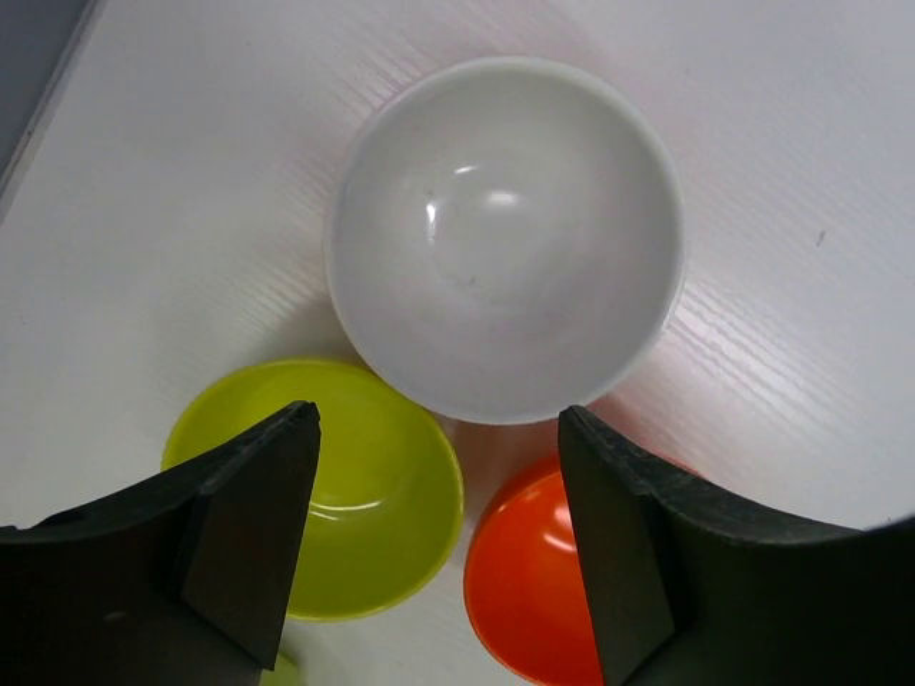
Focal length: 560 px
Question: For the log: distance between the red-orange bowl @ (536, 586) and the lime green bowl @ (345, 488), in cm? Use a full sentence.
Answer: Measured in 3D, the distance from the red-orange bowl @ (536, 586) to the lime green bowl @ (345, 488) is 9.9 cm.

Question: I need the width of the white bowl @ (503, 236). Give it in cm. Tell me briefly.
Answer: For the white bowl @ (503, 236), the width is 11.3 cm.

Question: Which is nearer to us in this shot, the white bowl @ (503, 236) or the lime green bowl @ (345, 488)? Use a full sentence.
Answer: Of the white bowl @ (503, 236) and the lime green bowl @ (345, 488), the one in front from the camera's view is the white bowl.

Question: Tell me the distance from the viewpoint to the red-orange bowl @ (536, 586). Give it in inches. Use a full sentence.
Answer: The range from the camera to the red-orange bowl @ (536, 586) is 10.0 in.

